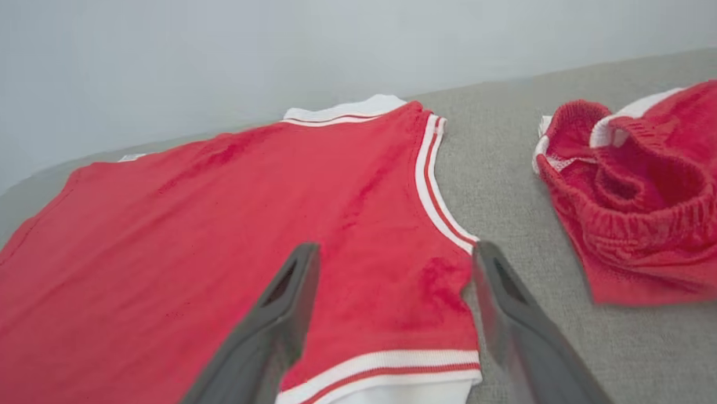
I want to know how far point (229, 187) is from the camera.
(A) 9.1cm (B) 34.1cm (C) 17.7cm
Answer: B
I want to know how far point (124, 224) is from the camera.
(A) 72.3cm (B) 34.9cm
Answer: B
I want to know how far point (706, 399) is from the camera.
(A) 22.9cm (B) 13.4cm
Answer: B
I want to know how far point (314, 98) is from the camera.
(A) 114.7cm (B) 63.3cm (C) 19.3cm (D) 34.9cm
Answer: B
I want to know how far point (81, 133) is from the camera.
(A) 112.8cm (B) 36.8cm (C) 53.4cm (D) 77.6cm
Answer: D
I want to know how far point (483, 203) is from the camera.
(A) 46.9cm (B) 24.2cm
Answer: B
